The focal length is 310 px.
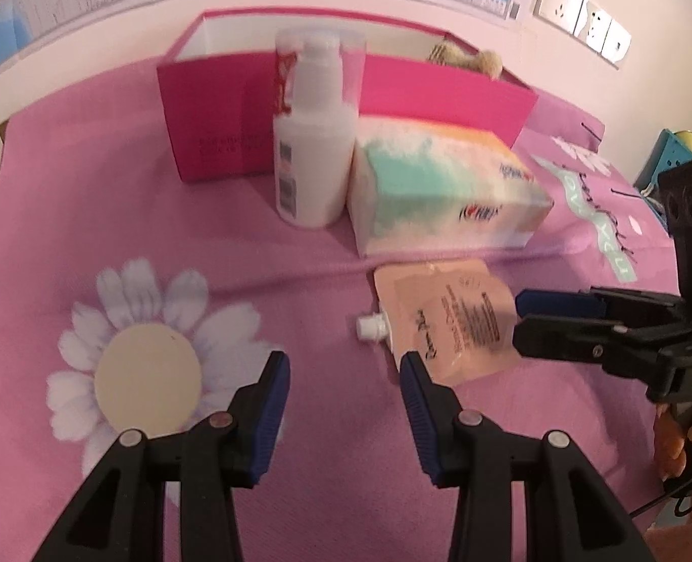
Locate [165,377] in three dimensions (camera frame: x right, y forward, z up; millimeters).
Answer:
(-86, 126, -46)

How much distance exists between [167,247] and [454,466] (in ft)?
0.58

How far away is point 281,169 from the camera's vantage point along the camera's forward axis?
6.28 inches

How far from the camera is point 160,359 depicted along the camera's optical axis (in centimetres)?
13.0

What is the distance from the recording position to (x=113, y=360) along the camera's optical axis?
124 millimetres

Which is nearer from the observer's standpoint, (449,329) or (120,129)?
(449,329)

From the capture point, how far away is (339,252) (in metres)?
0.18

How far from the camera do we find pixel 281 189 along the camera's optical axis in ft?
0.56

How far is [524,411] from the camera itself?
0.14 m

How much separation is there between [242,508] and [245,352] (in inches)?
2.91

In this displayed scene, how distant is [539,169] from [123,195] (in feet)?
1.32

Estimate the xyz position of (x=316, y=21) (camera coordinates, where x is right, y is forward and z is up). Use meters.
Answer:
(-0.031, 0.243, 0.275)

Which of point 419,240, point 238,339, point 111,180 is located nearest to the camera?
point 238,339

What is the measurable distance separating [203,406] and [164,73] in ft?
0.58

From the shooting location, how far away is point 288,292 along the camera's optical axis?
162mm

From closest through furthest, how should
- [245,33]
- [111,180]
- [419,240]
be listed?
[419,240]
[111,180]
[245,33]

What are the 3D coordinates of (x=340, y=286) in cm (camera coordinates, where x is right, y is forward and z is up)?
(-0.3, 16.8, -0.3)

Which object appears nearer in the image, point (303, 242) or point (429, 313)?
point (429, 313)

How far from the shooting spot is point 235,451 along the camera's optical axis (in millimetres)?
64

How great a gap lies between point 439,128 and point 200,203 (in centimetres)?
16.9

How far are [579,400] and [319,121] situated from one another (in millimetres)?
219

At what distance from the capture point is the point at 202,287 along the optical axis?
0.15m

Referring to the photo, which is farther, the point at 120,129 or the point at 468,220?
the point at 120,129
